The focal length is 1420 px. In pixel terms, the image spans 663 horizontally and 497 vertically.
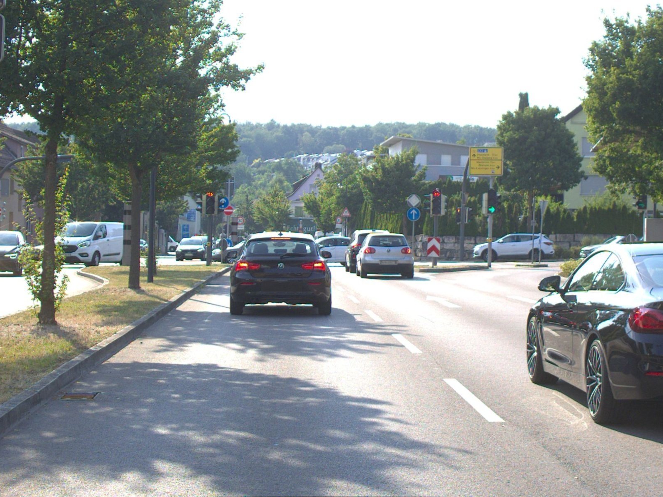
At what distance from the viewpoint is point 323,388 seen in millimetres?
13390

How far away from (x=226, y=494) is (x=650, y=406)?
10.8ft

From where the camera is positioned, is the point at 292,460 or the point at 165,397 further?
the point at 165,397

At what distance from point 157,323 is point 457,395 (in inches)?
344

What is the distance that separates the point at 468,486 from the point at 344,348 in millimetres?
9310

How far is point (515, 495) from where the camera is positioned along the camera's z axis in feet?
26.7

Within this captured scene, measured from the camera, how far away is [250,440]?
9.95m

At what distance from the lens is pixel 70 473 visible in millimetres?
8616

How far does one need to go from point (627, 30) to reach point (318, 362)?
81.7 feet

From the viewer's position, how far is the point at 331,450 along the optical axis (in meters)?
9.63

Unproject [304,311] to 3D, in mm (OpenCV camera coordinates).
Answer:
(-494, 1146, 26004)

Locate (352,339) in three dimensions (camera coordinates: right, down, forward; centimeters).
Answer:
(28, 121, 1907)

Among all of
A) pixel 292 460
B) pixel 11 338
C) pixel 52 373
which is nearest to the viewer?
pixel 292 460

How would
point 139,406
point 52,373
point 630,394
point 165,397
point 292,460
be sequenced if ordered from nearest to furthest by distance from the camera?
point 292,460
point 630,394
point 139,406
point 165,397
point 52,373

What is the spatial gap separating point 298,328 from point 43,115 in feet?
16.0

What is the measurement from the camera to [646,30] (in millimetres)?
38282

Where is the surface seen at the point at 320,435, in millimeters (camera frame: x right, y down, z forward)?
(-84, 1340, 10271)

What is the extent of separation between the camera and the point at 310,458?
364 inches

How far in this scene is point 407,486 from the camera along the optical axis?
8286 millimetres

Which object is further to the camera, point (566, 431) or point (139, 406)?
point (139, 406)

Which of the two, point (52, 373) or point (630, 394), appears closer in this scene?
point (630, 394)

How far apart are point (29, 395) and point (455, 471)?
13.7 feet

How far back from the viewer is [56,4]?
1771 cm
